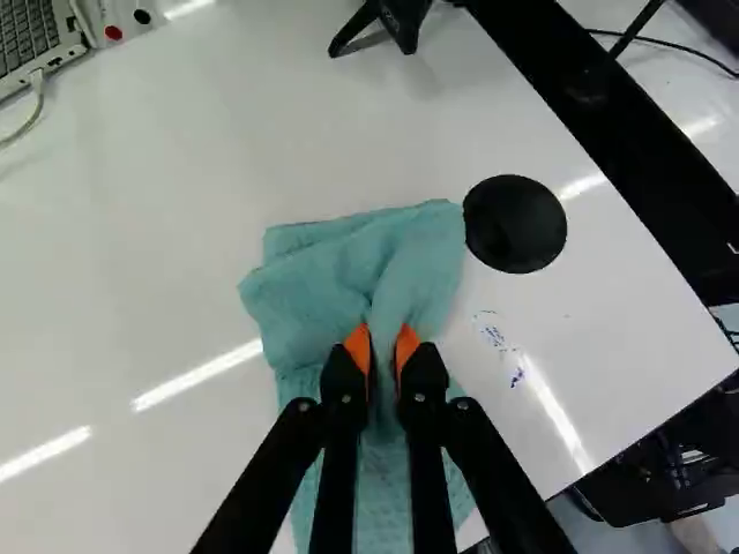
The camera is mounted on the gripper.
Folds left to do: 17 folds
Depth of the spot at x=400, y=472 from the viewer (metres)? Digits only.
0.17

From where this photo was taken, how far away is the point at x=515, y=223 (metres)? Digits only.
0.23

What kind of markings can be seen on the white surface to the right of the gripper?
Small blue and purple ink-like marks

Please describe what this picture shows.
A black gripper with orange tips is holding a teal cloth above a glossy white table, with part of a keyboard visible in the upper left corner.

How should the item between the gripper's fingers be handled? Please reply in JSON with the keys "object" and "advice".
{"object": "cloth", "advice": "Pinch the fabric firmly, lift it slowly, and lay it down flat to avoid bunching."}

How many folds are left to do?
17 folds

